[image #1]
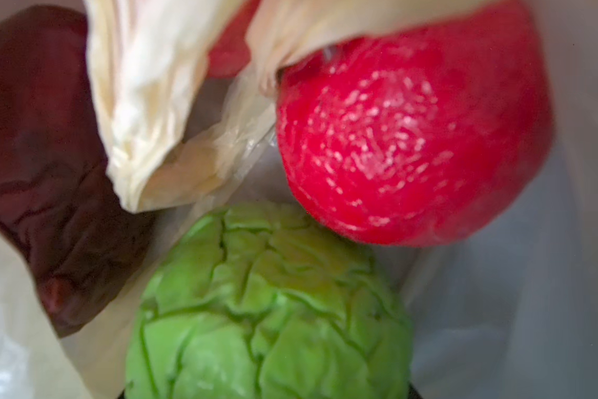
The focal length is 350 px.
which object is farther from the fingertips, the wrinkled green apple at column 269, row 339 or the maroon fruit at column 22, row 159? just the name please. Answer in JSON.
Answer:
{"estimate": "maroon fruit"}
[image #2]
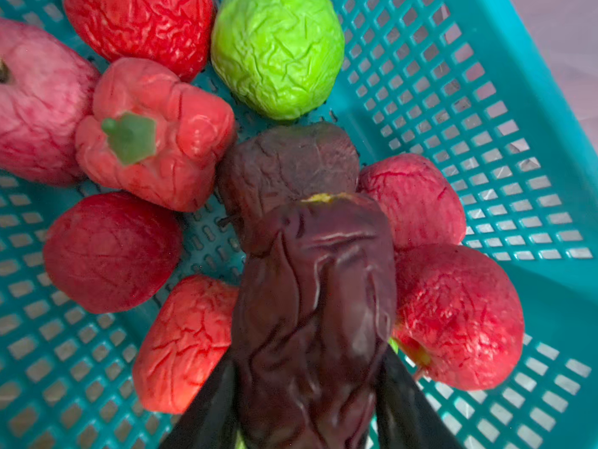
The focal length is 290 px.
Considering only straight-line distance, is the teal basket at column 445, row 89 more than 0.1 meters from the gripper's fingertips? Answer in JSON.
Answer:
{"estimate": true}
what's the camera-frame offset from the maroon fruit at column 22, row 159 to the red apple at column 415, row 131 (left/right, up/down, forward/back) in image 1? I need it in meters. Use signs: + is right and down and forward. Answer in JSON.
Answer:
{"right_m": 0.088, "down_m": -0.003, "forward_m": -0.025}
